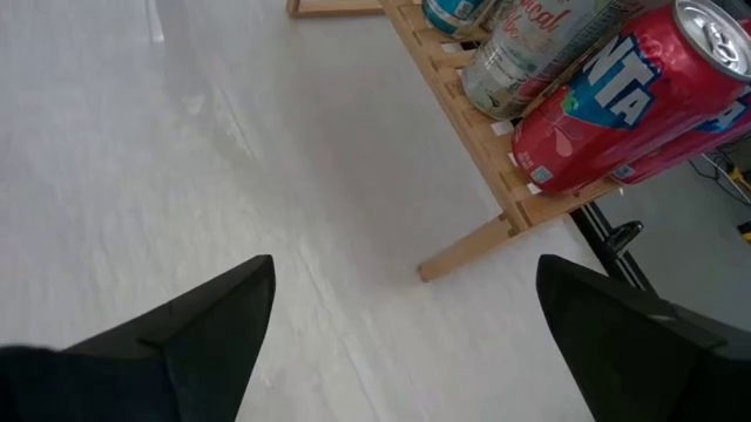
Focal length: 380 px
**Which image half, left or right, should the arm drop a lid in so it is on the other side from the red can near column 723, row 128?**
left

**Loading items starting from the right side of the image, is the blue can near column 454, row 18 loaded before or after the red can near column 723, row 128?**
after

